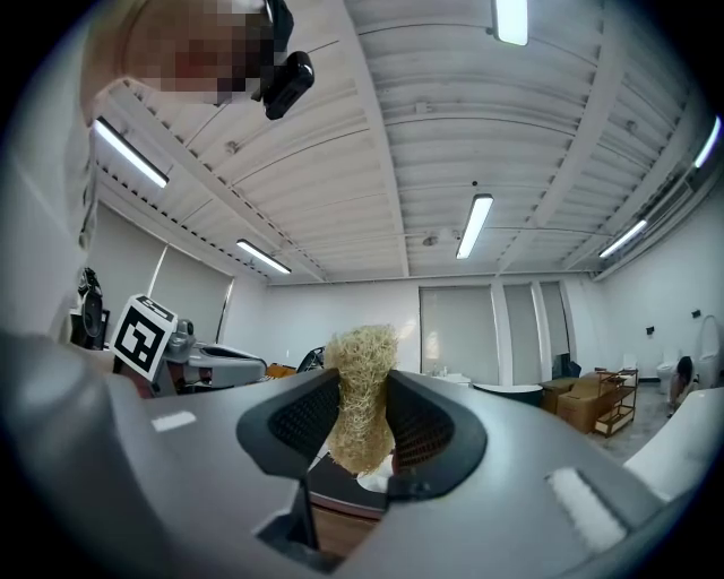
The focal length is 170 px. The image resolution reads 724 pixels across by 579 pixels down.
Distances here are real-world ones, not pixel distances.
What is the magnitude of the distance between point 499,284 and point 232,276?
5744 mm

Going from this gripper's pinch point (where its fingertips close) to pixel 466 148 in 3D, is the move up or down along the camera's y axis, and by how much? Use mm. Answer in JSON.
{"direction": "up", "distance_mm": 1194}

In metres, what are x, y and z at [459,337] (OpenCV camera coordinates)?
(1.722, 0.934, 2.821)

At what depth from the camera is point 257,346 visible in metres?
3.735

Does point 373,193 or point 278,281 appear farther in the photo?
point 278,281

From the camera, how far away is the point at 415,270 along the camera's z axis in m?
3.168

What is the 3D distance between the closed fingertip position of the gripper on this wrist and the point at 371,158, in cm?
165.0

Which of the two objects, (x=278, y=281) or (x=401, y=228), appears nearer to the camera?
(x=401, y=228)

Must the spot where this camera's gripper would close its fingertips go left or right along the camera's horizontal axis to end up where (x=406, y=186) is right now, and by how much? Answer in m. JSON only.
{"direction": "right", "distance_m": 0.416}

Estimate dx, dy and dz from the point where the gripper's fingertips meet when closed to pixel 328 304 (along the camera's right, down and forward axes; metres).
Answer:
(-0.794, 0.346, 3.543)

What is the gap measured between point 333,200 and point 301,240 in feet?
3.407

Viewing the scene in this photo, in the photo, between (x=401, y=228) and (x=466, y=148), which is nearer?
(x=466, y=148)

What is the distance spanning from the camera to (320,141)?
3.709ft

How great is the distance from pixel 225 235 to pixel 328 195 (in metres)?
2.153

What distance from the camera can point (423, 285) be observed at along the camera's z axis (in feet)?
10.657

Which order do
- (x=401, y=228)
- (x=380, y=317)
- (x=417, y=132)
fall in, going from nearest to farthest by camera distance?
(x=417, y=132)
(x=401, y=228)
(x=380, y=317)

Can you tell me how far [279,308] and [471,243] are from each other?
13.609 feet

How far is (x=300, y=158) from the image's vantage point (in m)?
1.272

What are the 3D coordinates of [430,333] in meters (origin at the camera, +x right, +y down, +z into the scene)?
(1.205, 0.865, 2.998)

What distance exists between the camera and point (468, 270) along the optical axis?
2.852 metres

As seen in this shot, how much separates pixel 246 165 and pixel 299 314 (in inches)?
122.85

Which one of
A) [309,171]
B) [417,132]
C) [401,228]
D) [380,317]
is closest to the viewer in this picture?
[417,132]

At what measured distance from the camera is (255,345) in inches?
145.00

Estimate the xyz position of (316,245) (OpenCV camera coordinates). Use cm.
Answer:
(-81.1, -66.8, 271.2)

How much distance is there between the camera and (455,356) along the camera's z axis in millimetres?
2726

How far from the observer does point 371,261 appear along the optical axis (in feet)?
10.251

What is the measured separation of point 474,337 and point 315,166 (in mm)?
3482
